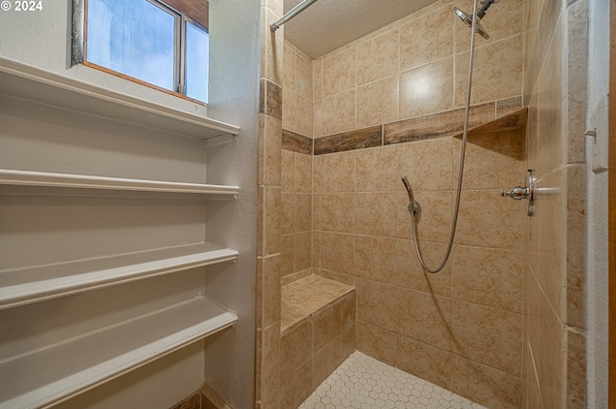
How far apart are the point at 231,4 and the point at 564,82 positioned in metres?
1.22

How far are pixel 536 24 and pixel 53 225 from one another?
1746 millimetres

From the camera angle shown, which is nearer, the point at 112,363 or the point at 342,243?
the point at 112,363

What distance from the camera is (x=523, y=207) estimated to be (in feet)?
3.33

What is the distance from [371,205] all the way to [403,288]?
553 millimetres

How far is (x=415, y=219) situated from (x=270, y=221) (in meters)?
0.92

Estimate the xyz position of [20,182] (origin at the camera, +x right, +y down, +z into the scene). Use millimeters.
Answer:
(-677, -51, 532)

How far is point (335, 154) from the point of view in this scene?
1.71 m

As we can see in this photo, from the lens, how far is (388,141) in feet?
4.80

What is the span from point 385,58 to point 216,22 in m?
1.04

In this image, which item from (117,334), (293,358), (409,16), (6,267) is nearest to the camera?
(6,267)

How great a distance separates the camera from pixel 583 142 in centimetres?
33

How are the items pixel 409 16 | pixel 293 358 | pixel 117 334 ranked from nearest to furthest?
pixel 117 334 < pixel 293 358 < pixel 409 16

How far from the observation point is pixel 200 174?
1.11m

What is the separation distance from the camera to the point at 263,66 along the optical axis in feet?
2.92

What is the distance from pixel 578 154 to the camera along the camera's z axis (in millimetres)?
330

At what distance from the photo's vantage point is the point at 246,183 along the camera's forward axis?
0.94m

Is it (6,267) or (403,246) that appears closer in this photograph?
(6,267)

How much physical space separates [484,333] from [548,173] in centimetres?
106

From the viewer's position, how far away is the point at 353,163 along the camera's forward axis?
64.1 inches

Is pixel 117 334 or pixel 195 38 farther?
pixel 195 38

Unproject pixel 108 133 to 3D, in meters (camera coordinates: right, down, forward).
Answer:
(-0.75, -0.27, 0.85)

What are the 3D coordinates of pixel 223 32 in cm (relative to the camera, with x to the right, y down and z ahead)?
(-39, -80, 105)
